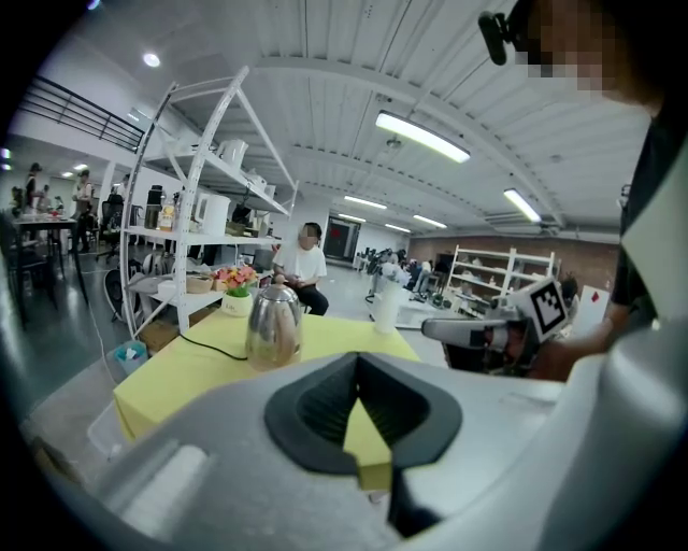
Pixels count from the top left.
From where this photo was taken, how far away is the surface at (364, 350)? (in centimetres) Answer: 54.8cm
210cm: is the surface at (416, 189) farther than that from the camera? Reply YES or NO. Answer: YES
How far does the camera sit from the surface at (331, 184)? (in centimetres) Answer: 453.0cm
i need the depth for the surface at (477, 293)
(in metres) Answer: 3.875m
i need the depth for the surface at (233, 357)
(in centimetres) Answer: 34.2cm
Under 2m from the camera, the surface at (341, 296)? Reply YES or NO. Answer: NO
